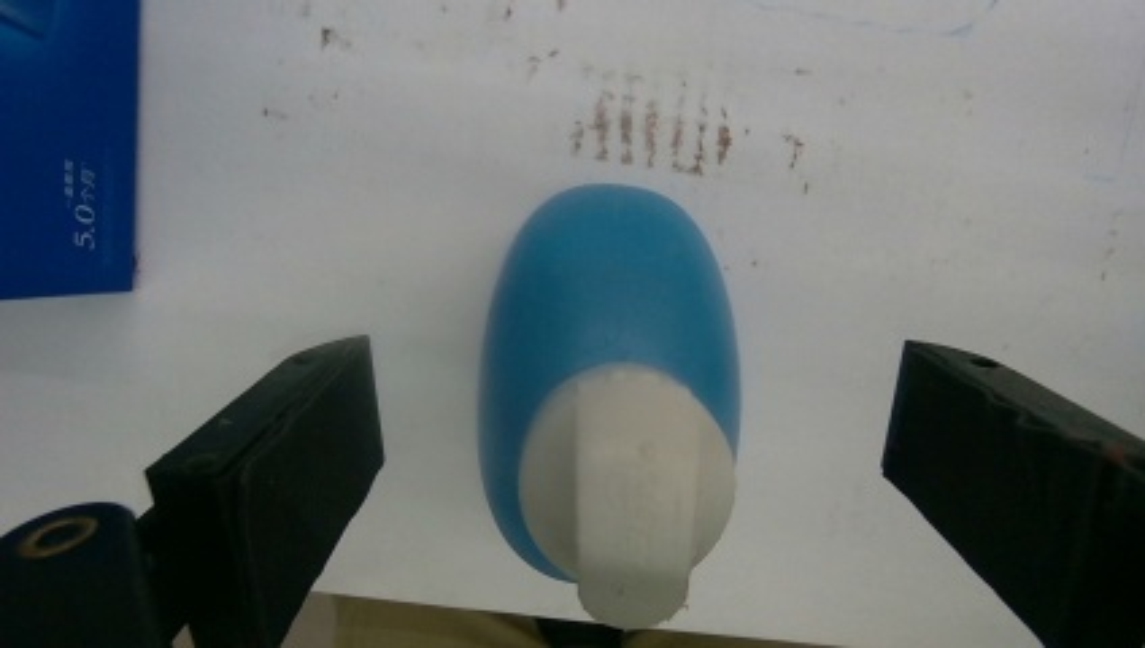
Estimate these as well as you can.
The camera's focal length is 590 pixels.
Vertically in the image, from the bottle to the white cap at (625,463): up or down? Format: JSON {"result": "down"}
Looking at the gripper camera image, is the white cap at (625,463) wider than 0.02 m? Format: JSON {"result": true}
